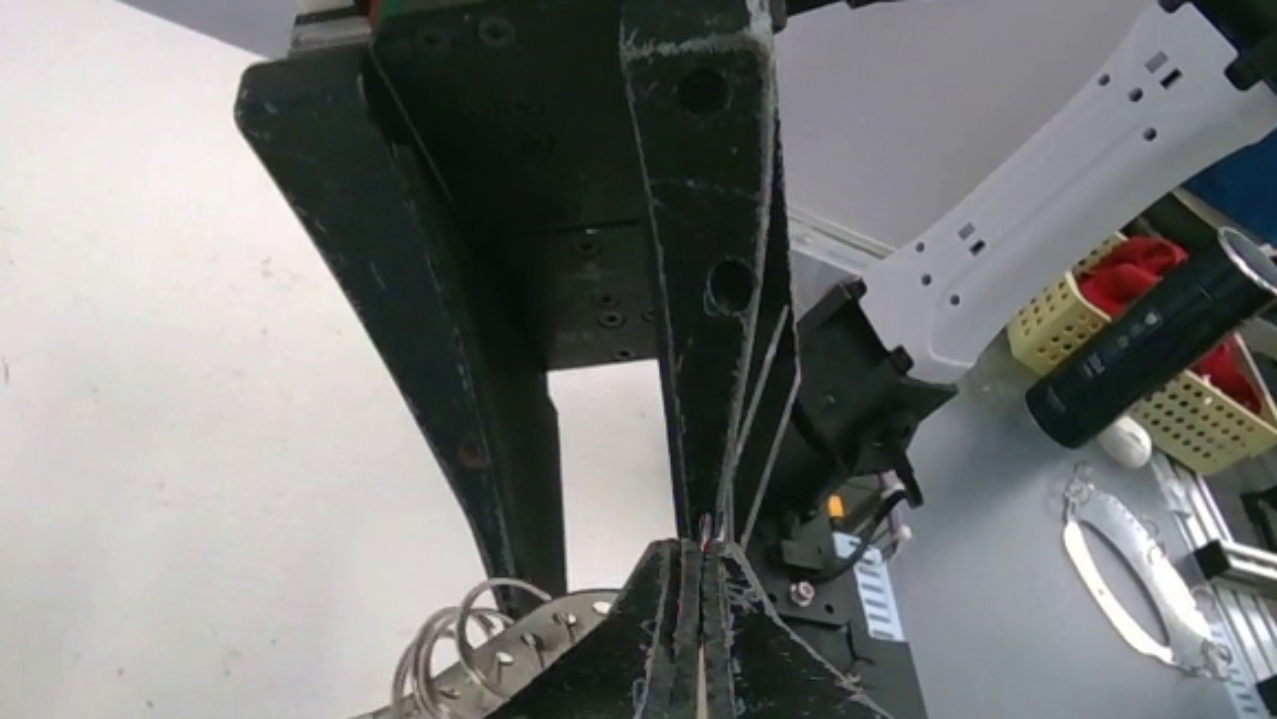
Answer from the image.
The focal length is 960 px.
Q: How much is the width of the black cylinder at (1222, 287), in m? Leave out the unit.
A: 0.066
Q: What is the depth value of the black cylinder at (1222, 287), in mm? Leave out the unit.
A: 720
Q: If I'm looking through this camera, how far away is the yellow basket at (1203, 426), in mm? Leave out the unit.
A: 916
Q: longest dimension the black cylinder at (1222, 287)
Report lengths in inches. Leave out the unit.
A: 8.5
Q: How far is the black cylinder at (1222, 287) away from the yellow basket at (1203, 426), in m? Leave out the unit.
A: 0.236
